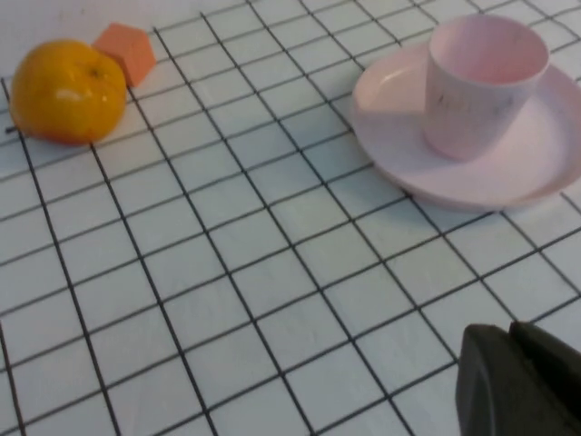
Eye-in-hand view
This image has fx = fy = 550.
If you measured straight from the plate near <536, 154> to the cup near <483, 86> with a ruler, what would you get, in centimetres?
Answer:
10.1 centimetres
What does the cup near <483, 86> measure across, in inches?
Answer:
2.8 inches
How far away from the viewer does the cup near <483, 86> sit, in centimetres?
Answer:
35.1 centimetres
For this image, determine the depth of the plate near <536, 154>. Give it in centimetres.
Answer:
42.1 centimetres
